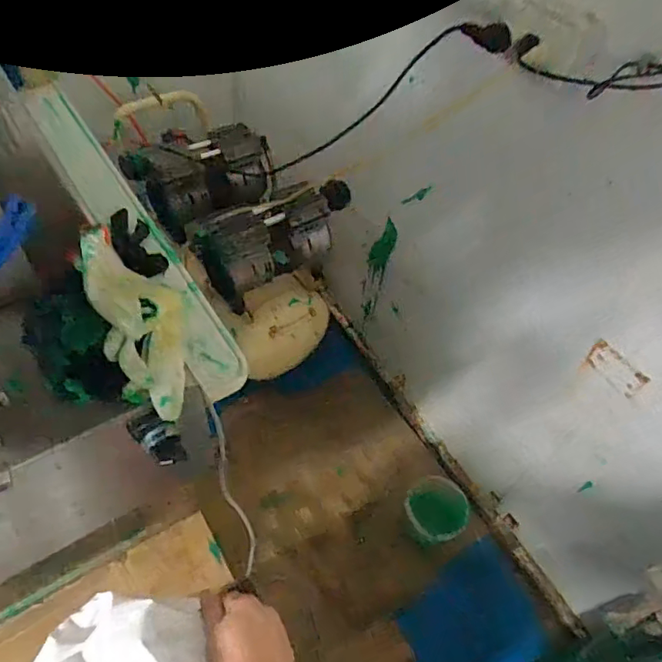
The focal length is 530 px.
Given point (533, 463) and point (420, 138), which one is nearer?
point (420, 138)

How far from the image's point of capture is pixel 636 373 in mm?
768

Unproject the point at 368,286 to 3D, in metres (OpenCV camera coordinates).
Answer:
(0.094, -0.111, 1.333)

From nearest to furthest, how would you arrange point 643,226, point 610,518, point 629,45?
1. point 629,45
2. point 643,226
3. point 610,518

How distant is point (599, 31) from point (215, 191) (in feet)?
2.62

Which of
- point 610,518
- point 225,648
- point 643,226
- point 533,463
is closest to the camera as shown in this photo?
point 225,648

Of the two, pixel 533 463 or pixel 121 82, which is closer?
pixel 533 463

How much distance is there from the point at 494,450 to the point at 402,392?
0.28 m

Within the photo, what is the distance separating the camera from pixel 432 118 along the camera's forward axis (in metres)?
0.92

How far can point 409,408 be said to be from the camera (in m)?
1.37

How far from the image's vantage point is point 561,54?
662 millimetres

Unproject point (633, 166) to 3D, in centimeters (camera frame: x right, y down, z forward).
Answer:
(38.8, -21.1, 68.1)

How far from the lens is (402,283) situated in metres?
1.25

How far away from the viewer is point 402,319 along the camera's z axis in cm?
129.7

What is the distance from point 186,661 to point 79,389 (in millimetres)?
241

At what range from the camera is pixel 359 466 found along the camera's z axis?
1309 millimetres

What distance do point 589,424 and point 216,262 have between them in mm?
744

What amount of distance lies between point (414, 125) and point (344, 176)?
0.23 meters

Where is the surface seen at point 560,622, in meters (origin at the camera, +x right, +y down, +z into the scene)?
(0.483, 0.612, 1.114)

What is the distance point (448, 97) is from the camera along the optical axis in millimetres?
873

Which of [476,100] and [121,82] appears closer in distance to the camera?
[476,100]

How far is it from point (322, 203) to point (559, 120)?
49.5 cm

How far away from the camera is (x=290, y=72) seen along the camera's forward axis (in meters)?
1.65
